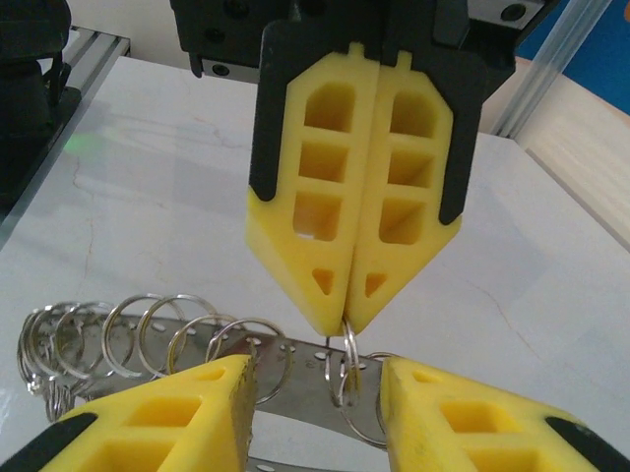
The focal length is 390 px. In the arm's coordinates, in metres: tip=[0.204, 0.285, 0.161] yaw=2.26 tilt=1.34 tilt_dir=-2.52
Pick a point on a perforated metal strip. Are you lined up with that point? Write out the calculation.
Perforated metal strip: pixel (296, 378)
Where the gripper would land, going straight down: (305, 396)
Gap right in the picture ≈ -0.003 m
Gap up in the picture ≈ 0.005 m
Picture right, in the arm's axes = (cos(yaw), sin(yaw)) = (cos(2.26), sin(2.26)) = (-0.636, 0.772)
Picture up, in the arm's axes = (-sin(yaw), cos(yaw)) = (-0.772, -0.636)
Move = gap right × picture right + gap up × picture up = -0.003 × (-0.636, 0.772) + 0.005 × (-0.772, -0.636) = (-0.002, -0.005) m
Goal = tip + move = (0.204, 0.285) + (-0.002, -0.005) = (0.202, 0.280) m
Distance to move = √((-0.002)² + (-0.005)²) = 0.005 m
Lined up (within 0.02 m)? 0.005 < 0.02, so yes
